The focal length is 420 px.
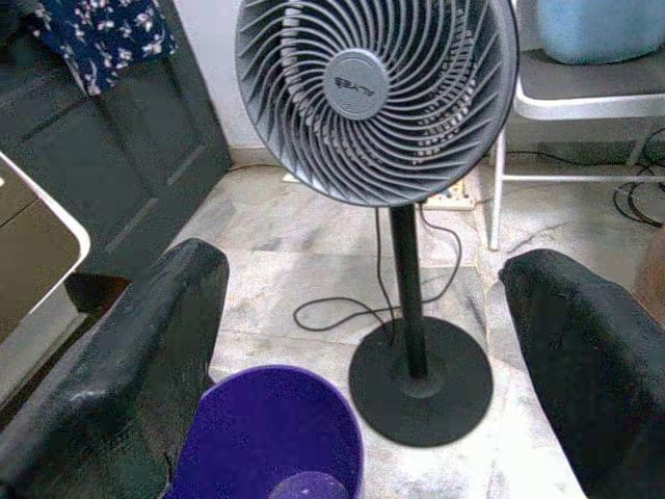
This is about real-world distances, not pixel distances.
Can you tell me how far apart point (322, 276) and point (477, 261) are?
0.400 meters

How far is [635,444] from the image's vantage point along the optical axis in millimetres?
61

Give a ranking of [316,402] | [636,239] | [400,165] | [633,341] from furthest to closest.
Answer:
[636,239]
[316,402]
[400,165]
[633,341]

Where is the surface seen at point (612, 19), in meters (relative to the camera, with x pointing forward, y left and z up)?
(0.868, -0.576, 0.463)

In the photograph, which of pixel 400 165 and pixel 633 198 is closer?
pixel 400 165

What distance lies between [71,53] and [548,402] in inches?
43.40

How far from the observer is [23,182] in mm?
480

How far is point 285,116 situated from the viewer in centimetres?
42.6

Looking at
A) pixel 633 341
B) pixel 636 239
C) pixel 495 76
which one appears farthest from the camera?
pixel 636 239

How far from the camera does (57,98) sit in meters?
1.001

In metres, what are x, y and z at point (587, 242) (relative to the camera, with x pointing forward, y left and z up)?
(1.044, -0.633, 0.007)

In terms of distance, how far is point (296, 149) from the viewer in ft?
1.435

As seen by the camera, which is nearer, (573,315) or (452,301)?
(573,315)

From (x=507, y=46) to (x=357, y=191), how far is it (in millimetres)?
183

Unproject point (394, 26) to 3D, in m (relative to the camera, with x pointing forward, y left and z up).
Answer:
(0.341, -0.051, 0.176)

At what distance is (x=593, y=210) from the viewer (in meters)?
1.120

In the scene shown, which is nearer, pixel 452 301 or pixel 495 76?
pixel 495 76

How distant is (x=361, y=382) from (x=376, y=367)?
4.5 cm

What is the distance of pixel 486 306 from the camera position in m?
0.967

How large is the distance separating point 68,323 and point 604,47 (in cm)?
111.8

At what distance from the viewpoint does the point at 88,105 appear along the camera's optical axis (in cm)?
107.6

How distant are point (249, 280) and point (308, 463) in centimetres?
55.3

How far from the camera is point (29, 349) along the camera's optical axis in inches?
21.29
